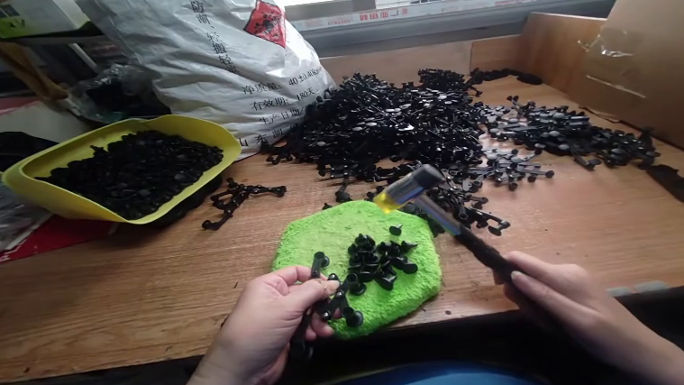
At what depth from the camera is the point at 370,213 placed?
37.6 centimetres

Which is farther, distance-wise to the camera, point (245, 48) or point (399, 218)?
point (245, 48)

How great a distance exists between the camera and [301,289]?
0.257m

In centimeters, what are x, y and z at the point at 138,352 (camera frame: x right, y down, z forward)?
(-19.7, 20.5, 33.5)

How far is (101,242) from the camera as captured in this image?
0.480 m

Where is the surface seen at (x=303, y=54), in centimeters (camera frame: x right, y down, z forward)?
(-7.8, -37.4, 54.0)

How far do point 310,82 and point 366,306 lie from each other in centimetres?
52.7

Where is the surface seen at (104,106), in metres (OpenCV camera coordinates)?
(-0.566, -0.278, 0.699)

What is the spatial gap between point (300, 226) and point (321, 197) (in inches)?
3.74

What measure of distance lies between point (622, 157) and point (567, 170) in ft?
0.247

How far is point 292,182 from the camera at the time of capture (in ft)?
1.667

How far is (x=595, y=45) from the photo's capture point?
0.482m

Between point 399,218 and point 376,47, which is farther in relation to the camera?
point 376,47

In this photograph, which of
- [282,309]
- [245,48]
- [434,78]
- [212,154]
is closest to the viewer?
[282,309]

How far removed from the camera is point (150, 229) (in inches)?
19.27

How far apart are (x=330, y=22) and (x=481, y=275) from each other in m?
0.819

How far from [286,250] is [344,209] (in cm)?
9.5

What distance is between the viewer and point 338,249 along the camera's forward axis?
0.345m

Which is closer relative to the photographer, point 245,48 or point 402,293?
point 402,293

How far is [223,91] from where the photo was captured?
0.493 meters

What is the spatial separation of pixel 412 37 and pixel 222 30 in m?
0.572

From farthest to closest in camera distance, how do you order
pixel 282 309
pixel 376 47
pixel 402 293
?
pixel 376 47
pixel 402 293
pixel 282 309

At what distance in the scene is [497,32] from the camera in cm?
69.1
